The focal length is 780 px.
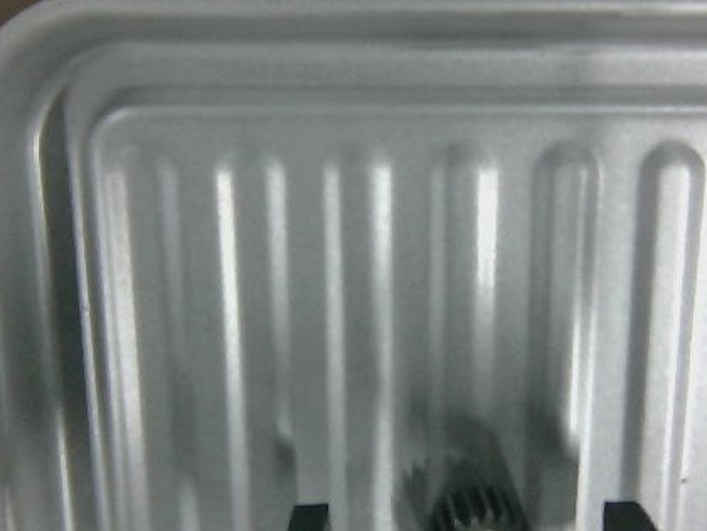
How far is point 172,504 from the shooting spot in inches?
6.50

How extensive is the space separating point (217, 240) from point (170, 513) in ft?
0.19

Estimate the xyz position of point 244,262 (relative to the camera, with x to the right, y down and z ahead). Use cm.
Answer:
(-2.1, -0.1, 15.5)

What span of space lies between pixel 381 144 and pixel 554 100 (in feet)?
0.11

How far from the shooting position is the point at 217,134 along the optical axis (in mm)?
150

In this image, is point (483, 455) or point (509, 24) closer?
point (509, 24)

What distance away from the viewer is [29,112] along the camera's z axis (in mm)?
146

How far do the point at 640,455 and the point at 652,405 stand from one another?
0.01 metres

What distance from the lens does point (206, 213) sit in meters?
0.15

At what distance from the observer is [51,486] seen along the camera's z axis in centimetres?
16.2

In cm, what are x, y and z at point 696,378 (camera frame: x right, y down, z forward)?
(7.0, 2.3, 15.6)

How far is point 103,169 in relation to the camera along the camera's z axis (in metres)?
0.15

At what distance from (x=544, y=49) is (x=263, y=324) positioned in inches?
2.98

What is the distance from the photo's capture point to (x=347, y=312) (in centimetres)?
15.6

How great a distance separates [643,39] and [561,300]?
52 mm

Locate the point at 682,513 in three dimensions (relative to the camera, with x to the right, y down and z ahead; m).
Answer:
(0.070, 0.052, 0.162)

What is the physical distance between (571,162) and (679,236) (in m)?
0.03

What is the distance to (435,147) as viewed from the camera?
0.489 feet

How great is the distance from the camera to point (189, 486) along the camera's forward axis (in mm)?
164
